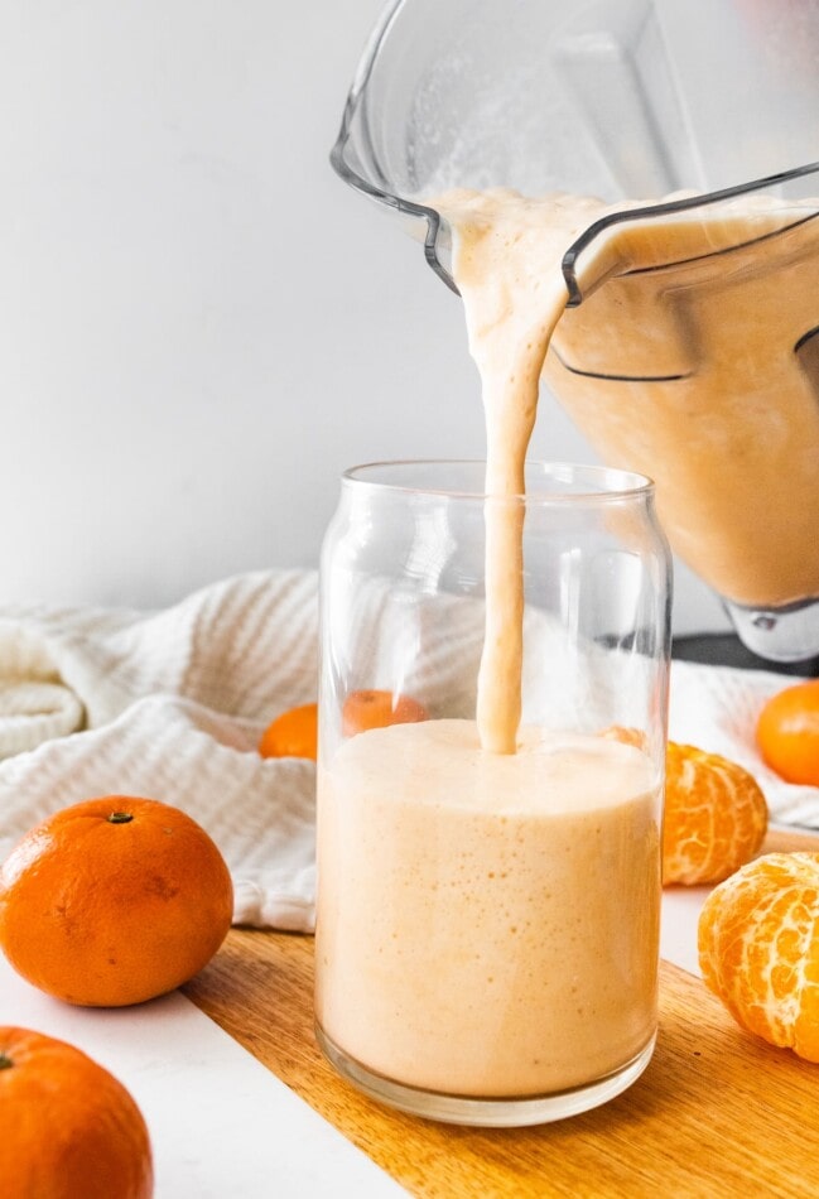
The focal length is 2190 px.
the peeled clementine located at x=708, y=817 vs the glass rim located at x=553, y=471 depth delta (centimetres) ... 7.8
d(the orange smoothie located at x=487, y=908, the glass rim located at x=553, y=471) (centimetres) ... 10.2
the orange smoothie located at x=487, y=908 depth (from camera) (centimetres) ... 43.2
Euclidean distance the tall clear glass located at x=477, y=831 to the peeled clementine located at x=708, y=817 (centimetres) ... 14.3
